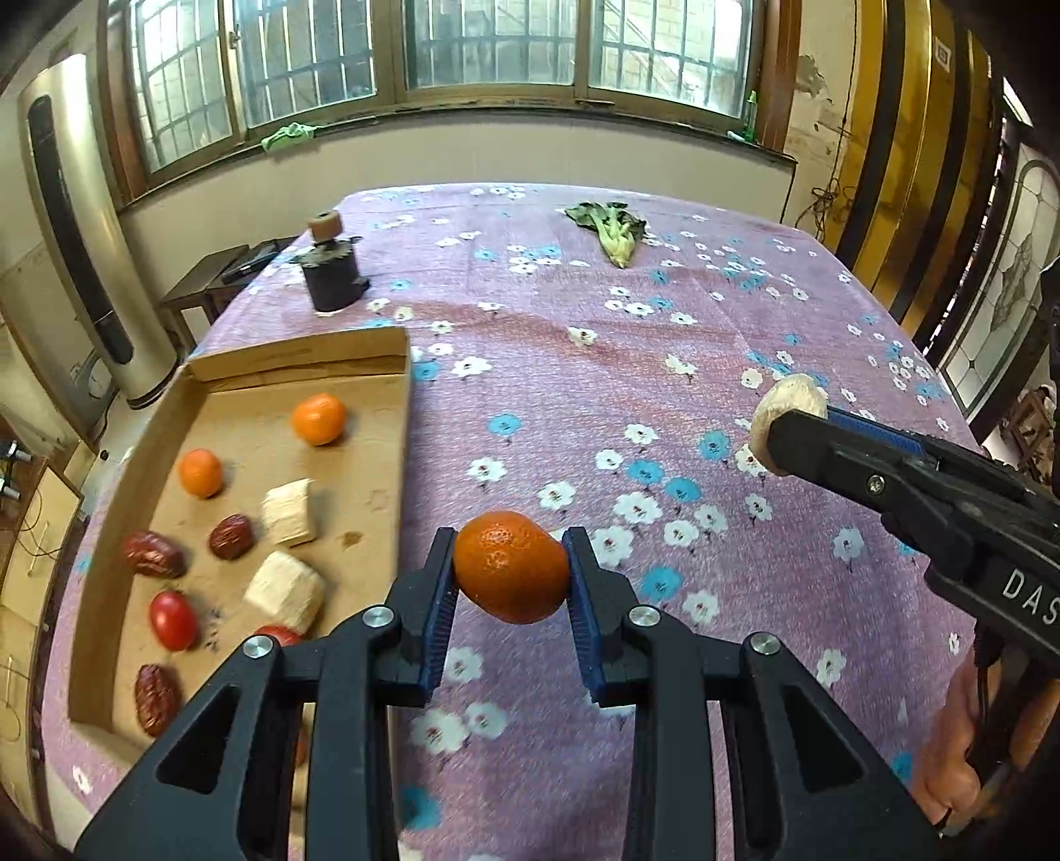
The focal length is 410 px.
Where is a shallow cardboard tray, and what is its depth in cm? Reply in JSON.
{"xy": [230, 405], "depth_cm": 27.3}
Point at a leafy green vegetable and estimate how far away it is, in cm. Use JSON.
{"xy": [616, 225], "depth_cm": 44.1}
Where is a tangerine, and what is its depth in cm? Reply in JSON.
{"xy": [509, 566], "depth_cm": 9.8}
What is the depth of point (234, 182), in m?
1.055
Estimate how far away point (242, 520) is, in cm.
19.1
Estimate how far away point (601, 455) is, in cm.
25.0
